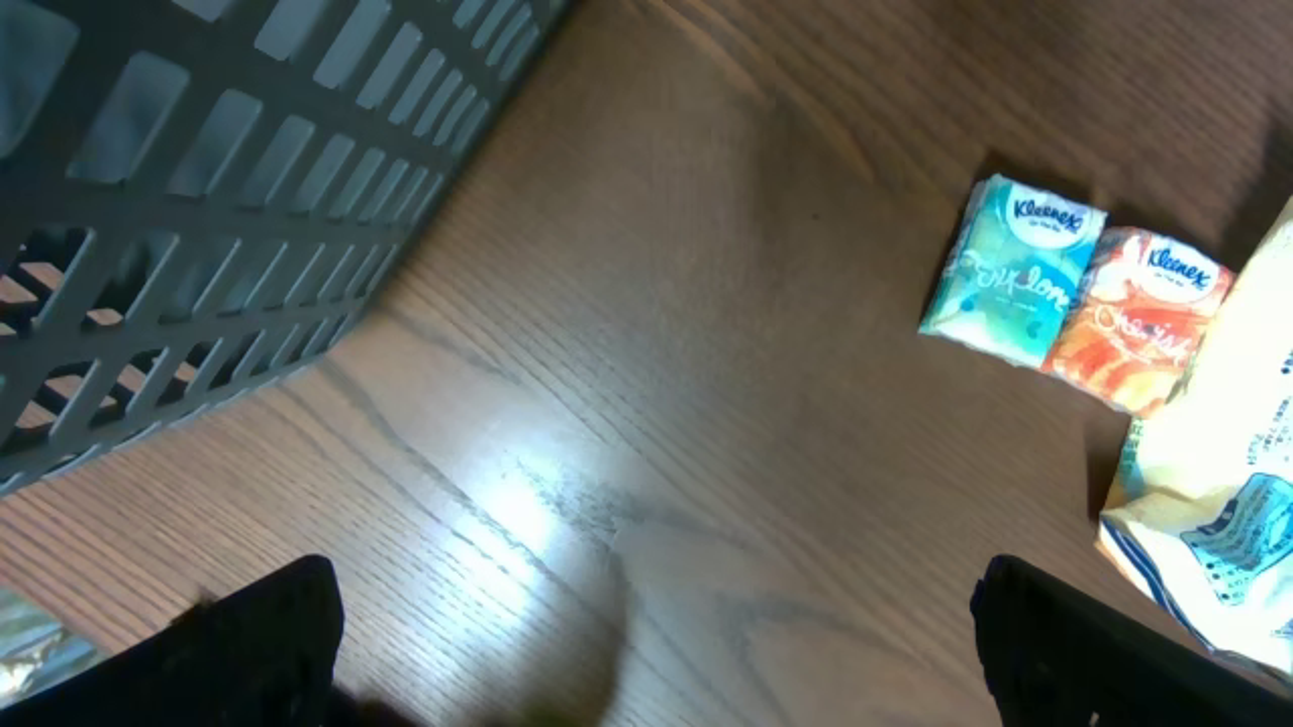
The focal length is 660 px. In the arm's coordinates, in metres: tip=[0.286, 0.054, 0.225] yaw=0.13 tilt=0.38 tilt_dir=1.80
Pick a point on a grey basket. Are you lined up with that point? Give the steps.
Grey basket: pixel (239, 134)
Spot straight below the gripper: (665, 397)
Offset right in the picture ≈ -0.100 m
Offset up in the picture ≈ 0.083 m
Picture right, in the arm's axes = (cos(yaw), sin(yaw)) = (cos(0.13), sin(0.13)) = (0.992, 0.130)
Picture up, in the arm's axes = (-sin(yaw), cos(yaw)) = (-0.130, 0.992)
Move = offset right × picture right + offset up × picture up = -0.100 × (0.992, 0.130) + 0.083 × (-0.130, 0.992) = (-0.110, 0.069) m
Goal = tip + move = (0.286, 0.054) + (-0.110, 0.069) = (0.176, 0.123) m
Distance to move = √((-0.110)² + 0.069²) = 0.130 m
Lined up (within 0.02 m)? 0.130 ≥ 0.02, so no
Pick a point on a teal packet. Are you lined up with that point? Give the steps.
Teal packet: pixel (1031, 233)
Spot straight below the gripper: (665, 397)
Offset right in the picture ≈ 0.157 m
Offset up in the picture ≈ 0.078 m
Picture right, in the arm's axes = (cos(yaw), sin(yaw)) = (cos(0.13), sin(0.13)) = (0.992, 0.130)
Picture up, in the arm's axes = (-sin(yaw), cos(yaw)) = (-0.130, 0.992)
Move = offset right × picture right + offset up × picture up = 0.157 × (0.992, 0.130) + 0.078 × (-0.130, 0.992) = (0.146, 0.098) m
Goal = tip + move = (0.286, 0.054) + (0.146, 0.098) = (0.432, 0.152) m
Distance to move = √(0.146² + 0.098²) = 0.176 m
Lined up (within 0.02 m)? 0.176 ≥ 0.02, so no
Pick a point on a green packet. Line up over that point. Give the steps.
Green packet: pixel (47, 655)
Spot straight below the gripper: (665, 397)
Offset right in the picture ≈ -0.335 m
Offset up in the picture ≈ -0.148 m
Picture right, in the arm's axes = (cos(yaw), sin(yaw)) = (cos(0.13), sin(0.13)) = (0.992, 0.130)
Picture up, in the arm's axes = (-sin(yaw), cos(yaw)) = (-0.130, 0.992)
Move = offset right × picture right + offset up × picture up = -0.335 × (0.992, 0.130) + (-0.148) × (-0.130, 0.992) = (-0.313, -0.190) m
Goal = tip + move = (0.286, 0.054) + (-0.313, -0.190) = (-0.027, -0.136) m
Distance to move = √((-0.313)² + (-0.190)²) = 0.366 m
Lined up before the move (within 0.02 m)? 0.366 ≥ 0.02, so no
